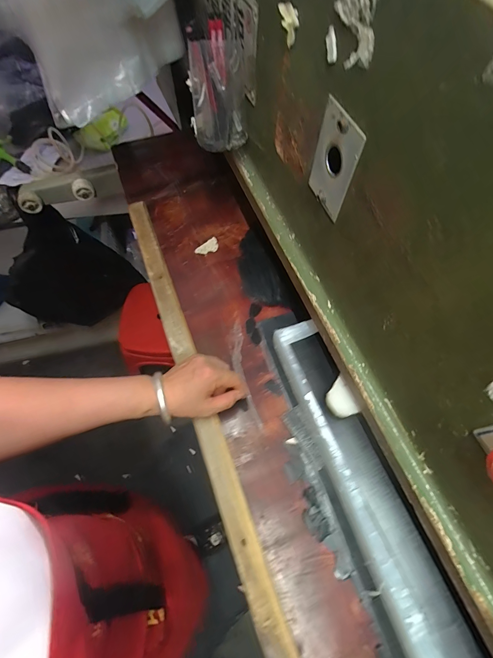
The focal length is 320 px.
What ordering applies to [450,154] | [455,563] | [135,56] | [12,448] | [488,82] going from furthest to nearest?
[135,56] > [12,448] > [455,563] > [450,154] > [488,82]

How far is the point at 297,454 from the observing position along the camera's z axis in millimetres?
422

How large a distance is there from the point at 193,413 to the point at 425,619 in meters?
0.311

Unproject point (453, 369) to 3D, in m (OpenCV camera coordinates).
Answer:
(0.154, 0.030, 0.235)

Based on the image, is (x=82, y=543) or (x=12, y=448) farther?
(x=82, y=543)

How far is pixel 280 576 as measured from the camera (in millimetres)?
366

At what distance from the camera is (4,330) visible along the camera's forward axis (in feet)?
3.827

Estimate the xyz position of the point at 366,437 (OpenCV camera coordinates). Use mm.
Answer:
(144, 131, 380)

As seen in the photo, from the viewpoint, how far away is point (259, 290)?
20.69 inches

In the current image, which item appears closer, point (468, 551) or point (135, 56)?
point (468, 551)

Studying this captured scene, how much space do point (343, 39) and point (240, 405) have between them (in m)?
0.401

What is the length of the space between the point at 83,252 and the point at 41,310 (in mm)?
241

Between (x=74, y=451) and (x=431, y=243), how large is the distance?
4.475ft

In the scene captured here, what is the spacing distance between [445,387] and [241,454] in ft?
0.886

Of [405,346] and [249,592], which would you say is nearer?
[405,346]

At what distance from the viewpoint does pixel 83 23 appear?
36.1 cm

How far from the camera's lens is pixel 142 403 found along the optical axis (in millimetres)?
377

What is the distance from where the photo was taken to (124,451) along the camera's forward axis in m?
1.221

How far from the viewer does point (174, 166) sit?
0.661 meters

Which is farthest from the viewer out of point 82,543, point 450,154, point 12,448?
point 82,543

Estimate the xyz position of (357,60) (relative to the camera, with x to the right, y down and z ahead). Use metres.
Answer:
(0.080, -0.194, 0.231)

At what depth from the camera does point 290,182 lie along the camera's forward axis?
406 millimetres

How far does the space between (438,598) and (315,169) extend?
0.450m
